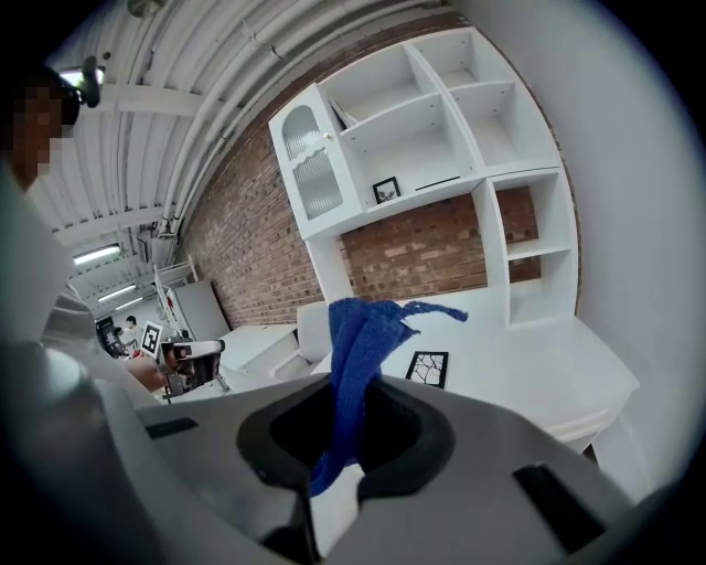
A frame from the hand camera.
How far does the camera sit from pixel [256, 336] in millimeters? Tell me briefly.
The distance between the lens and pixel [256, 336] is 1336 mm.
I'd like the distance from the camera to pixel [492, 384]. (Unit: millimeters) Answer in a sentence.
In this image, the depth of pixel [492, 384] is roughly 309 mm.
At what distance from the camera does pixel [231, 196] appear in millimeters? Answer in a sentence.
The distance from the camera to pixel [231, 196] comes out to 1256 mm.
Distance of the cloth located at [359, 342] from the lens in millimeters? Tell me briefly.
The cloth located at [359, 342] sits 82 mm from the camera.
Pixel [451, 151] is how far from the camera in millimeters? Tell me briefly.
Pixel [451, 151] lies at roughly 507 mm from the camera.
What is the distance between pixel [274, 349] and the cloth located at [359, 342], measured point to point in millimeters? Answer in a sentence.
The cloth located at [359, 342] lies at a distance from pixel [274, 349] of about 1204 mm.
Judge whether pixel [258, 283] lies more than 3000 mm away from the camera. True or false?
false
